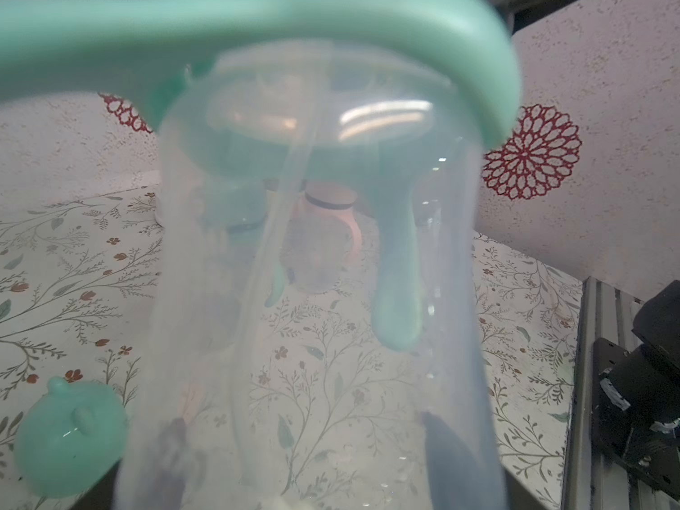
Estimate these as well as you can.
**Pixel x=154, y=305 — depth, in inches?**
Its depth is about 13.0 inches.

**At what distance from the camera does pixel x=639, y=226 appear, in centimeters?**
It's about 57.9 centimeters away.

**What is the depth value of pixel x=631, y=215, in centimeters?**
Its depth is about 57.9 centimeters.

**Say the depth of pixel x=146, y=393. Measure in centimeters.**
About 26.2 centimeters from the camera.

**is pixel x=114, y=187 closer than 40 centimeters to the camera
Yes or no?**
no

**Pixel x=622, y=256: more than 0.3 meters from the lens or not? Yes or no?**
yes

